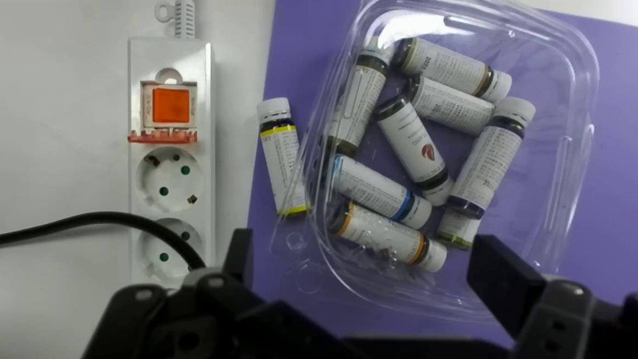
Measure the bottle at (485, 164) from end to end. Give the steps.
True size: about 8.0 cm
Opposite edges: (461, 213), (520, 99)
Size in the image = sqrt((520 - 461)^2 + (213 - 99)^2) = 128 px
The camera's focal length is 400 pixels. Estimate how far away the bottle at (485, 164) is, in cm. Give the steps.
Depth = focal length * true size / size in the image = 400 * 8.0 / 128 = 25.0 cm
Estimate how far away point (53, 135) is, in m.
0.271
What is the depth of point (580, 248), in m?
0.305
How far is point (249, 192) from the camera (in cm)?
28.3
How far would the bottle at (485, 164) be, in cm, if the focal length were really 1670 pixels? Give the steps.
Depth = focal length * true size / size in the image = 1670 * 8.0 / 128 = 104.4 cm
